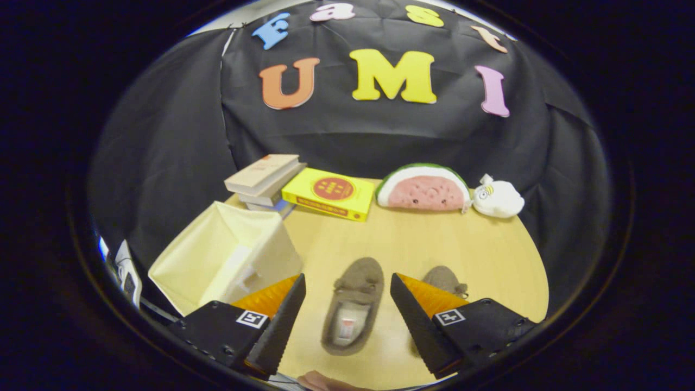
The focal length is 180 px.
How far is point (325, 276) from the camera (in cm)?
31.4
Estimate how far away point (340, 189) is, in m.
0.528
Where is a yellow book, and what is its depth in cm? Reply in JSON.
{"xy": [334, 193], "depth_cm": 50.7}
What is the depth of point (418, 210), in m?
0.524
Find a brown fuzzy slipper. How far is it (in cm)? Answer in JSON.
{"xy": [351, 316], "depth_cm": 22.3}
